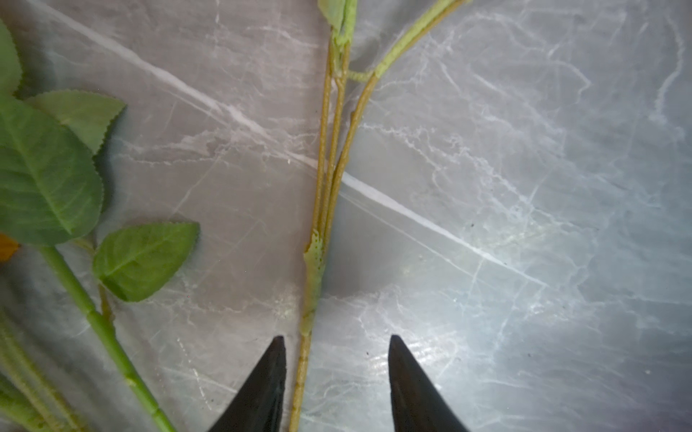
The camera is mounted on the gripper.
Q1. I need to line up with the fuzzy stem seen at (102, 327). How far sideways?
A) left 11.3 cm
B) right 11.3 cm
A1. A) left 11.3 cm

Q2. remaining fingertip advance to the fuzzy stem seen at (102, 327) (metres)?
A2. 0.017 m.

